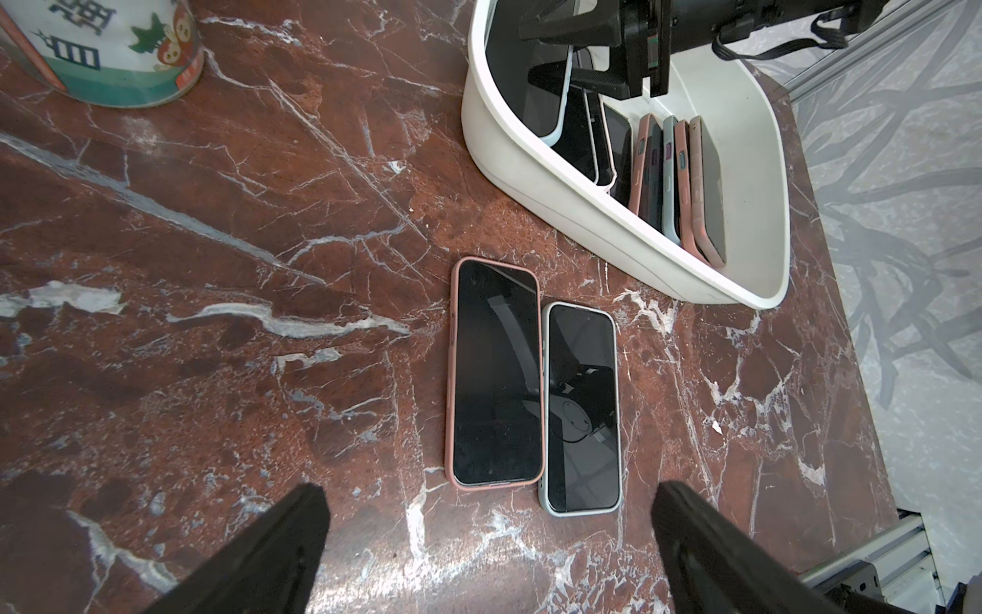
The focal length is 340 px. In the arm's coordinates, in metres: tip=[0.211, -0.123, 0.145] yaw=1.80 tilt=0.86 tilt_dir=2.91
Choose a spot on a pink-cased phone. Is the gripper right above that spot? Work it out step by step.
Pink-cased phone: at (455, 273)
Where the gripper would land: (387, 451)
Error right in the image ≈ 0.037 m
Error up in the image ≈ 0.110 m
Image right, in the arm's axes = (cos(yaw), sin(yaw)) = (cos(1.80), sin(1.80)) = (-0.227, 0.974)
Image up, in the arm's axes = (-sin(yaw), cos(yaw)) = (-0.974, -0.227)
Move = error right × image right + error up × image up = 0.037 × (-0.227, 0.974) + 0.110 × (-0.974, -0.227) = (-0.116, 0.011) m
Goal = tip + move = (0.211, -0.123) + (-0.116, 0.011) = (0.095, -0.112) m
Length of the move = √((-0.116)² + 0.011²) = 0.117 m
Lined up (within 0.02 m)? 0.117 ≥ 0.02, so no
